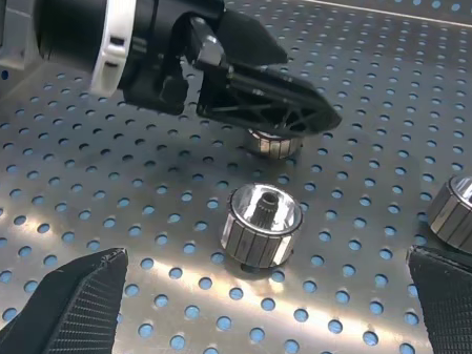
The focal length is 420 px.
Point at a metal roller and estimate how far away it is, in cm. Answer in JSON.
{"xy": [264, 220], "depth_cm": 19.4}
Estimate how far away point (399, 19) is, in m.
0.38
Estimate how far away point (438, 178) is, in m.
0.26
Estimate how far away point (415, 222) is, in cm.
23.3
